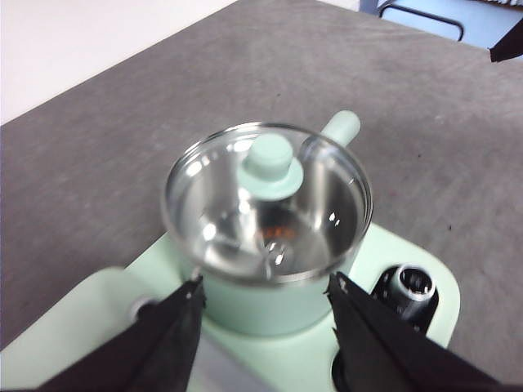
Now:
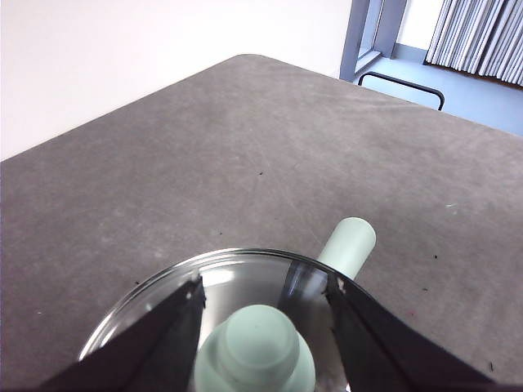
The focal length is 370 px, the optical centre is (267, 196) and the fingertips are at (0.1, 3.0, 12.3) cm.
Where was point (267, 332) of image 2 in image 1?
[277, 144]
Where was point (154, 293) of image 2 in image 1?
[208, 148]
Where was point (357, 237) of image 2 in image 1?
[346, 124]
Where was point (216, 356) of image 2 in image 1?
[247, 163]
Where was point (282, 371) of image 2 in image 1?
[284, 165]
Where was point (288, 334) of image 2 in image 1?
[288, 148]
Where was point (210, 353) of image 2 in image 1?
[244, 164]
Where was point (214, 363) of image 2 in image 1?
[246, 168]
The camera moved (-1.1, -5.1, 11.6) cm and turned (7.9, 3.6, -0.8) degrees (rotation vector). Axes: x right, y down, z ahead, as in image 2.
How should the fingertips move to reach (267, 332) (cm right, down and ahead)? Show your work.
In image 1: (277, 144)
Lens distortion: small
With the camera's turn undone = (277, 144) rotated by (-7.9, -3.6, 0.8) degrees = (254, 195)
Shift in y = 195 - 332 = -137 px
Pixels from centre = 195 - 196 = -1 px
Depth = (focal length * move down - pixels from centre * move ahead) / shift = (370 * (-5.1) - (-1) * 11.6) / (-137) = (-1887 - (-11.6)) / (-137) = -1875.4 / (-137) = 13.7 cm
Right of the camera = (x - centre x) * depth / focal length = (267 - 267) * 13.7 / 370 = 0.0 cm
Down from the camera = (y - centre y) * depth / focal length = (332 - 196) * 13.7 / 370 = 5.0 cm
From the fingertips = (right, down, depth) - fingertips = (0.0, 5.0, 13.7) - (0.1, 3.0, 12.3) = (-0.1, 2.0, 1.4) cm
Between the fingers? no
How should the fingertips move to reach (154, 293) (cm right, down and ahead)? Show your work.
In image 1: (208, 148)
Lens distortion: small
With the camera's turn undone = (208, 148) rotated by (-7.9, -3.6, 0.8) degrees = (185, 198)
Shift in y = 198 - 293 = -95 px
Pixels from centre = 198 - 196 = 2 px
Depth = (focal length * move down - pixels from centre * move ahead) / shift = (370 * (-5.1) - 2 * 11.6) / (-95) = (-1887 - 23.2) / (-95) = -1910.2 / (-95) = 20.1 cm
Right of the camera = (x - centre x) * depth / focal length = (154 - 267) * 20.1 / 370 = -6.1 cm
Down from the camera = (y - centre y) * depth / focal length = (293 - 196) * 20.1 / 370 = 5.3 cm
From the fingertips = (right, down, depth) - fingertips = (-6.1, 5.3, 20.1) - (0.1, 3.0, 12.3) = (-6.2, 2.3, 7.8) cm
Between the fingers? no
